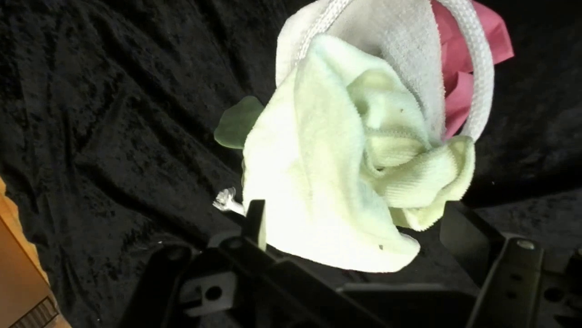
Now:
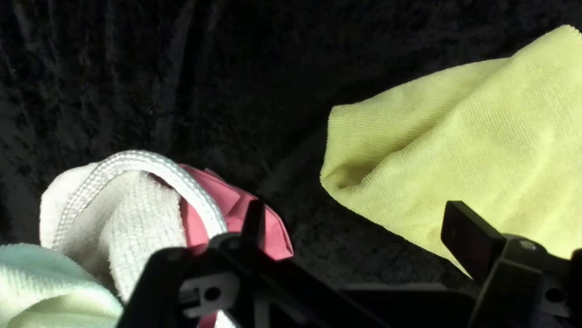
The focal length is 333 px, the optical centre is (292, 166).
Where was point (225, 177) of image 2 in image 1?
out of view
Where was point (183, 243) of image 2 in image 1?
[439, 36]
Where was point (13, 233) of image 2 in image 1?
[249, 81]
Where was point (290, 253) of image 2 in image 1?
[512, 54]
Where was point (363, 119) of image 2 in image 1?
out of view
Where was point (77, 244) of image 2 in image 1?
hidden
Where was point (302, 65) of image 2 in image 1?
out of view
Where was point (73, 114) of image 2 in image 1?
out of view
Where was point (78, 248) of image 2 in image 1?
hidden
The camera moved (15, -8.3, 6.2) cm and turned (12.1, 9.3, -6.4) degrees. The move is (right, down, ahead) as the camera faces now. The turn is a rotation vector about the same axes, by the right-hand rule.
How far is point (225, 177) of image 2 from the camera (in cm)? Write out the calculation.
Same point in image 1: out of view, so can't triangulate
Estimated depth ≈ 27.4 cm
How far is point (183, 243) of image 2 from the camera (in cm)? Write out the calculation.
Same point in image 1: (439, 36)
Lens distortion: small
Corrected for the turn = (439, 36) rotated by (-12.1, -9.3, 6.4) degrees = (381, 129)
Disparity in x = 381 - 183 = 198 px
Pixels from centre = 381 - 292 = 89 px
Depth = (focal length × move right - pixels from centre × move ahead) / disparity = (333 × 15 - 89 × 6.2) / 198 = (4995 - 551.8) / 198 = 4443.2 / 198 = 22.4 cm
